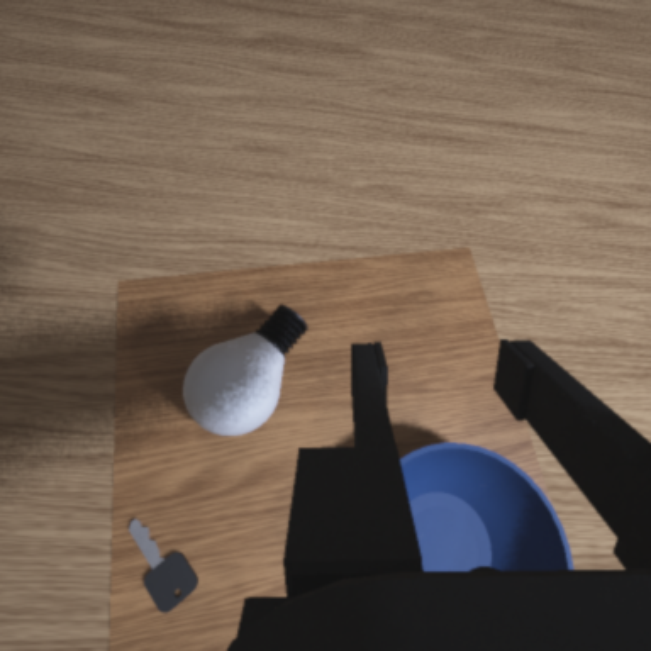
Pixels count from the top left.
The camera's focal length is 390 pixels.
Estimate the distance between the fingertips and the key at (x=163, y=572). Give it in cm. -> 20.7 cm
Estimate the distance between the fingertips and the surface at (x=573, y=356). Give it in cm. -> 23.0 cm
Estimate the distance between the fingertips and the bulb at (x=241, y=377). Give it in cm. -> 12.2 cm
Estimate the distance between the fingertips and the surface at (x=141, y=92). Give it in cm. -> 37.7 cm
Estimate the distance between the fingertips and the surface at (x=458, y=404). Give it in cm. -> 16.6 cm
